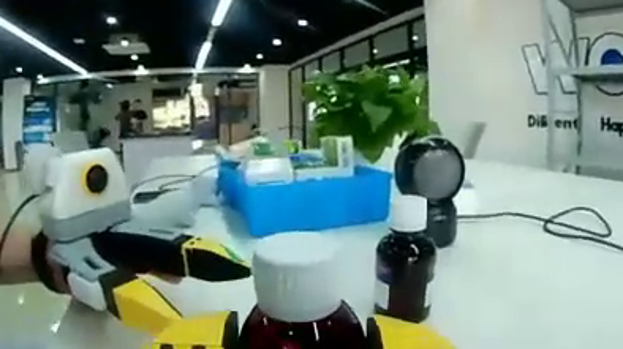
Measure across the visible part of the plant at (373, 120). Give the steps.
Physical size ≈ 21.1 cm
Edges: (360, 70), (382, 153)
Size in the image = √((382 − 360)² + (153 − 70)²) = 86 px
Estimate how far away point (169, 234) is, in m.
0.240
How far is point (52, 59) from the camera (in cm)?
460.3
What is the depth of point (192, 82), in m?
5.865
